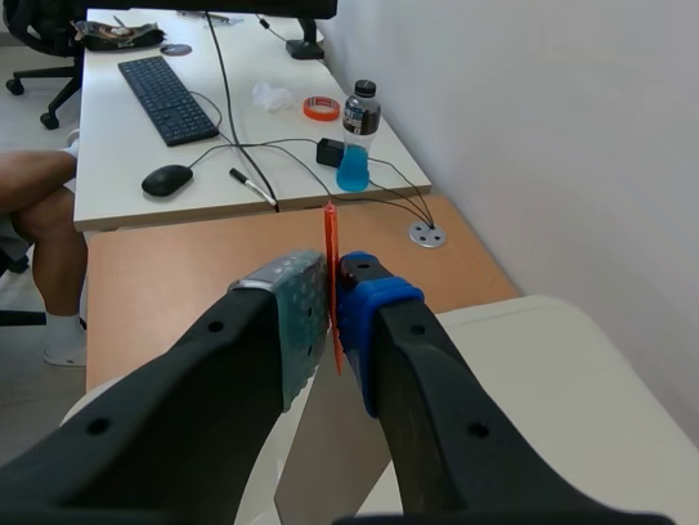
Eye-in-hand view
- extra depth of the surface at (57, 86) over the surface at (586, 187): 190.1 cm
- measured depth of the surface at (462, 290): 88.2 cm
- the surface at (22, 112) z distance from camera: 240.9 cm
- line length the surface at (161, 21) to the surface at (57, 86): 139.8 cm
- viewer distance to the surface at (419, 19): 107.8 cm
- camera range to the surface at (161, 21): 155.3 cm
